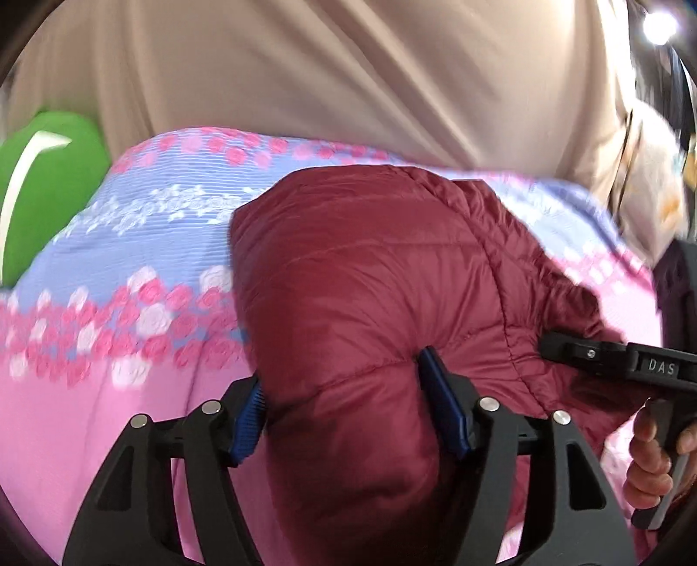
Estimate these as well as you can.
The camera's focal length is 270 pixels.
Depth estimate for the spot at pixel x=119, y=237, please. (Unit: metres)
0.276 m

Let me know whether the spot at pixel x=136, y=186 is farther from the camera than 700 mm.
no

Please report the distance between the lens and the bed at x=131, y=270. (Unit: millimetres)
244 mm

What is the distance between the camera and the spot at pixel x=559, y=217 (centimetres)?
49.0 cm

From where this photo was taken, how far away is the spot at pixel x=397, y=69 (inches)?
13.9 in

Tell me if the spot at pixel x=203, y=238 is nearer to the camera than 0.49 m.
yes

